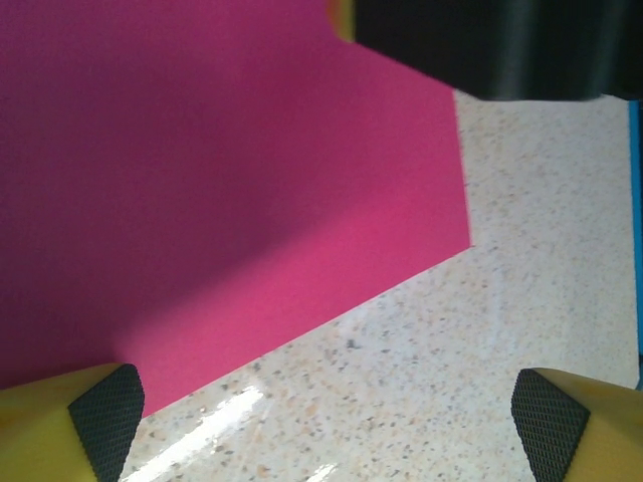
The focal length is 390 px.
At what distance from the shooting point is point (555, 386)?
77mm

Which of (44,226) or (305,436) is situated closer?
(44,226)

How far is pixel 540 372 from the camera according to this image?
83mm

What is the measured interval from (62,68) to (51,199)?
0.094 feet

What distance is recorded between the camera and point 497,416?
22.7cm

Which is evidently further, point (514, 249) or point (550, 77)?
point (514, 249)

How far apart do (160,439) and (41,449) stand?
0.148 feet

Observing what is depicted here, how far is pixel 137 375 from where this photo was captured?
0.297ft

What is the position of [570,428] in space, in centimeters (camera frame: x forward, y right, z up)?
(7.2, 4.6, -3.5)

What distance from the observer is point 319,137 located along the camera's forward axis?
0.132m

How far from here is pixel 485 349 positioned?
0.699 feet

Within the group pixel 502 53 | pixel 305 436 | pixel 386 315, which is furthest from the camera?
pixel 386 315

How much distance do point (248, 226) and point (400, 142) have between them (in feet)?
0.253

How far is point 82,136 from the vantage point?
3.47 inches

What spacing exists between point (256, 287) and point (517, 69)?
0.286ft

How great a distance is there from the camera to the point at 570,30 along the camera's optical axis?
0.203 feet

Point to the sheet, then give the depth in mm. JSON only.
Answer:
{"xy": [202, 181], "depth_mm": 107}

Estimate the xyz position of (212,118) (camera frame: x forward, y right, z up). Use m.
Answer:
(0.107, -0.030, 0.033)
